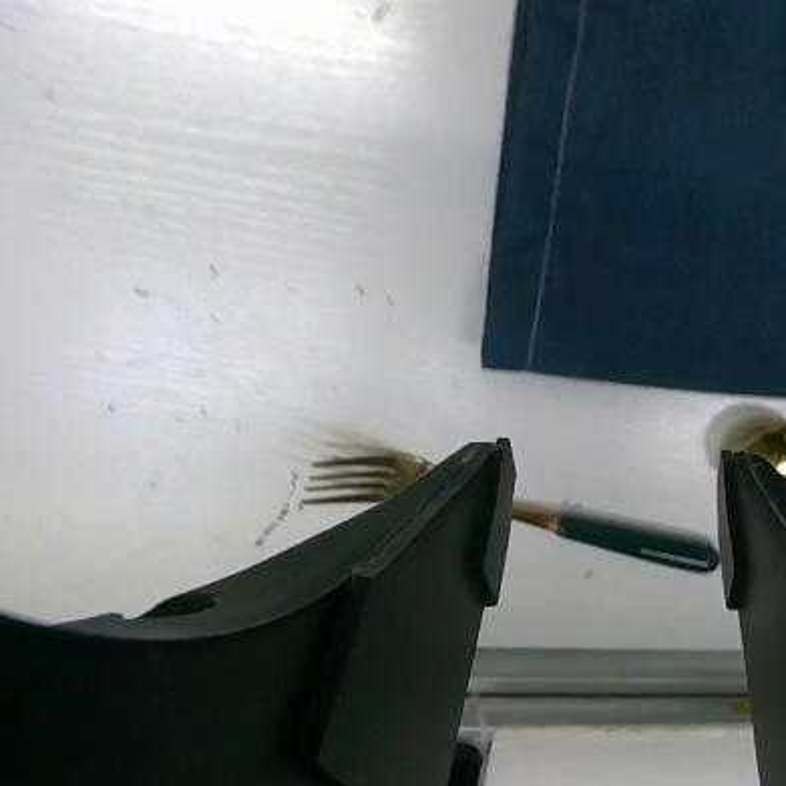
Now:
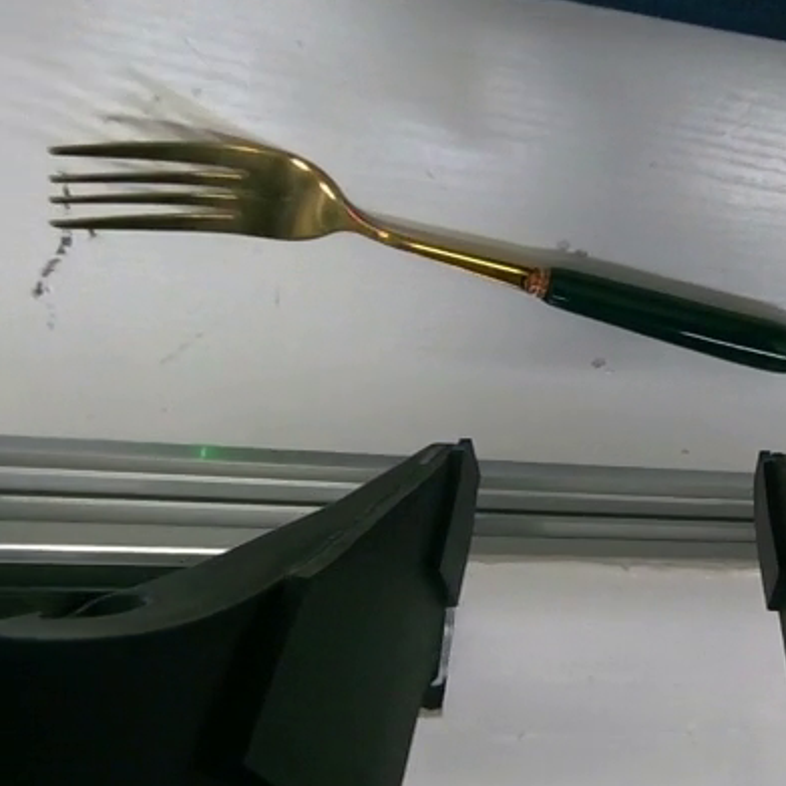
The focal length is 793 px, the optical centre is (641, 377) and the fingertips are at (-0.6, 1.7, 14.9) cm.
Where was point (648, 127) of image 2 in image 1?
[614, 435]
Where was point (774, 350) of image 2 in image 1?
[697, 559]
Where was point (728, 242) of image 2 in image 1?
[663, 494]
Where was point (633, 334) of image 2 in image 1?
[610, 553]
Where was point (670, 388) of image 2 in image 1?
[634, 589]
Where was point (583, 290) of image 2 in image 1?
[580, 527]
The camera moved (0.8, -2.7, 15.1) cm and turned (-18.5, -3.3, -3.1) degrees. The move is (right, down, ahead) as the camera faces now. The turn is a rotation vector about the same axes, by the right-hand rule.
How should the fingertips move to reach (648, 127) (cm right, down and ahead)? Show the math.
In image 1: (614, 435)
Lens distortion: too large to triangulate
Depth by eye ≈ 18.8 cm
Right of the camera = (x − centre x) × depth / focal length = (648 − 641) × 18.8 / 793 = 0.2 cm
Down from the camera = (y − centre y) × depth / focal length = (127 − 377) × 18.8 / 793 = -5.9 cm
From the fingertips = (right, down, depth) − fingertips = (0.2, -5.9, 18.8) − (-0.6, 1.7, 14.9) = (0.8, -7.6, 3.9) cm
Would closing now pinch that exact spot? no
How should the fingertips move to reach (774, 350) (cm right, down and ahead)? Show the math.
In image 1: (697, 559)
Lens distortion: small
Corrected for the turn = (697, 559) rotated by (18.5, 3.3, 3.1) degrees = (739, 304)
Disparity in y = 304 − 350 = -46 px
Pixels from centre = 304 − 377 = -73 px
Depth = (focal length × move down − pixels from centre × move ahead) / disparity = (793 × (-2.7) − (-73) × 15.1) / (-46) = (-2141.1 − (-1102.3)) / (-46) = -1038.8 / (-46) = 22.6 cm
Right of the camera = (x − centre x) × depth / focal length = (774 − 641) × 22.6 / 793 = 3.8 cm
Down from the camera = (y − centre y) × depth / focal length = (350 − 377) × 22.6 / 793 = -0.8 cm
From the fingertips = (right, down, depth) − fingertips = (3.8, -0.8, 22.6) − (-0.6, 1.7, 14.9) = (4.4, -2.5, 7.7) cm
Would closing now pinch that exact spot? no
